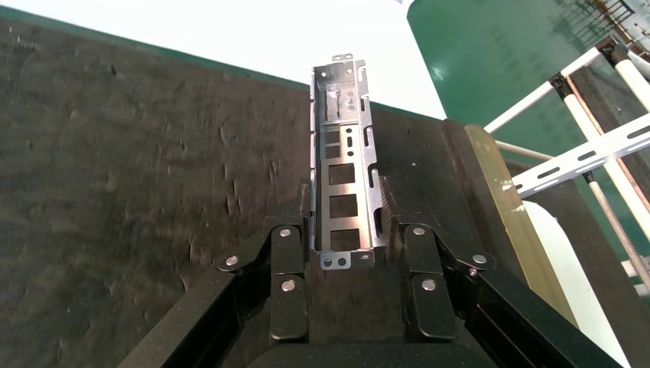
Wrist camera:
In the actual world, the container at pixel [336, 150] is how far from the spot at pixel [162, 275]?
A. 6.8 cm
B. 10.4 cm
B.
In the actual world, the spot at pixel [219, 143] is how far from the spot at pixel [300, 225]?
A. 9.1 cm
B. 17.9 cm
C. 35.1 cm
A.
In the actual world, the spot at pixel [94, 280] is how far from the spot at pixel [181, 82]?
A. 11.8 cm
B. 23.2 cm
A.
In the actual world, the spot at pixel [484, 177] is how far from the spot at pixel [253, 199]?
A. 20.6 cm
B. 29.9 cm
A.
